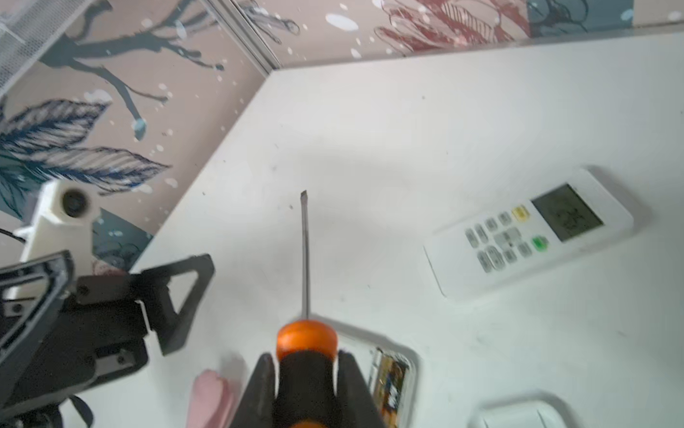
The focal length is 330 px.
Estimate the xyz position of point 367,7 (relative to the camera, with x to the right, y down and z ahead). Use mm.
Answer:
(38, -297, 481)

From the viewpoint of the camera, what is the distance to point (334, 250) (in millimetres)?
369

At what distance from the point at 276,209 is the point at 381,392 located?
26.8 cm

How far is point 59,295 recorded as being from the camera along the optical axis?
0.475 feet

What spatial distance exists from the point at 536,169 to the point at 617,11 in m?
0.18

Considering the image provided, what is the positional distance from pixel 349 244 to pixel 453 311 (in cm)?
12.2

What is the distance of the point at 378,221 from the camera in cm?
35.6

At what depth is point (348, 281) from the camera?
34.0 centimetres

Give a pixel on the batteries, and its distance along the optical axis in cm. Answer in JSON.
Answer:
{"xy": [390, 380], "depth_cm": 26.2}

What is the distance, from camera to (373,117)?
17.41 inches

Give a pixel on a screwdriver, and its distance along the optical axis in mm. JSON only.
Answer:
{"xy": [305, 335], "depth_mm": 93}

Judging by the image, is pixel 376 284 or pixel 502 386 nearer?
pixel 502 386

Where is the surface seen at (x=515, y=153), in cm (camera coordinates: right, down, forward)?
(15.6, -5.3, 31.2)

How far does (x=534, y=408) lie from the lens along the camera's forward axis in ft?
0.74

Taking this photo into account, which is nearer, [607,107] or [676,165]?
[676,165]

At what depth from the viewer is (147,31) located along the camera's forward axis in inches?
22.62

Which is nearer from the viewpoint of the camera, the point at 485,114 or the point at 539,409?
the point at 539,409

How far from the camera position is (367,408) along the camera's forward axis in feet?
0.23

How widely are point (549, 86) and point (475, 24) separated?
0.15 meters
